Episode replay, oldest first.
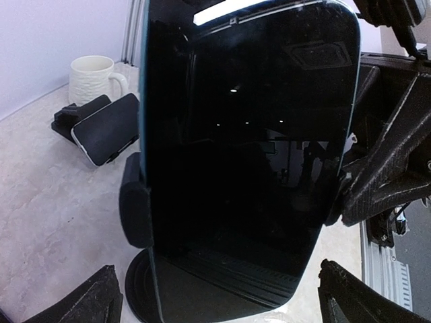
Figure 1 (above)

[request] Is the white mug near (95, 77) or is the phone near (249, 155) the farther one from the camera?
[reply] The white mug
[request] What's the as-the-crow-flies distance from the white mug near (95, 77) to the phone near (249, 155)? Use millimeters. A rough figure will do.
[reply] Approx. 410 mm
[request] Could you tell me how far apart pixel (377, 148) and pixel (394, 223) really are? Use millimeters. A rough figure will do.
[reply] Approx. 481 mm
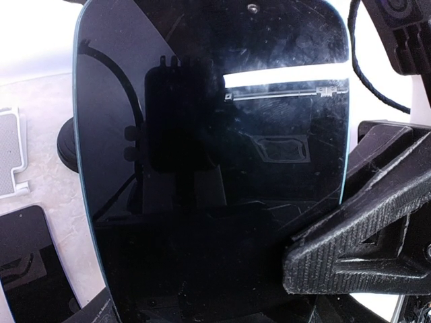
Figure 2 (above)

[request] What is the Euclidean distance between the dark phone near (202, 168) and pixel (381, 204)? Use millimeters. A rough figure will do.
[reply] Approx. 49 mm
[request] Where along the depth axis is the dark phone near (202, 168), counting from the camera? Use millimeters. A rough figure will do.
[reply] Approx. 54 mm
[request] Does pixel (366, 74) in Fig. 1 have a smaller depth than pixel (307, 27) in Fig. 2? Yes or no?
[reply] No
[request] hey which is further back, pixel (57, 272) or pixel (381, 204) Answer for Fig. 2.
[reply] Pixel (57, 272)
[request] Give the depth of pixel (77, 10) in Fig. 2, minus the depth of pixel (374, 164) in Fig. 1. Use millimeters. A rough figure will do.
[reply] 242 mm
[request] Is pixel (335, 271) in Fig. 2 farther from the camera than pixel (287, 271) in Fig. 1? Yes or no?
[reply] No
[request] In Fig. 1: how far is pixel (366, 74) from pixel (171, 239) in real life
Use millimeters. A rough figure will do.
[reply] Approx. 119 mm
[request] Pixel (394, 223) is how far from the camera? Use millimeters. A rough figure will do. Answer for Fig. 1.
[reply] Approx. 404 mm
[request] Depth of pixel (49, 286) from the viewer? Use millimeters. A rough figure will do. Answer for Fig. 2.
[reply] Approx. 159 mm
